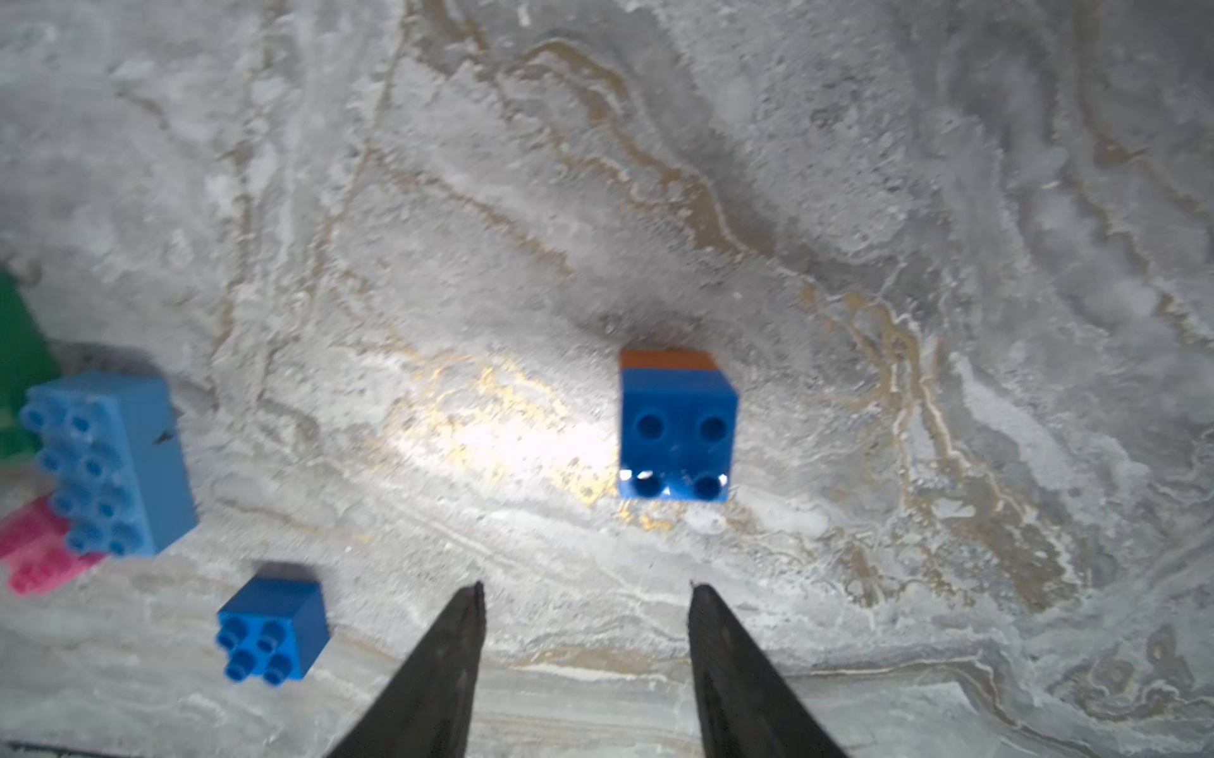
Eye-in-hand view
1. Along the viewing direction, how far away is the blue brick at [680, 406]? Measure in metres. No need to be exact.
0.11 metres
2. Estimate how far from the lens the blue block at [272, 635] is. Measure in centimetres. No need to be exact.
17 centimetres
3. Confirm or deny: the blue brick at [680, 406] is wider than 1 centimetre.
Yes
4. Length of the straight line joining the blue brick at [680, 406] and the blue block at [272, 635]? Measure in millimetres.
187 millimetres
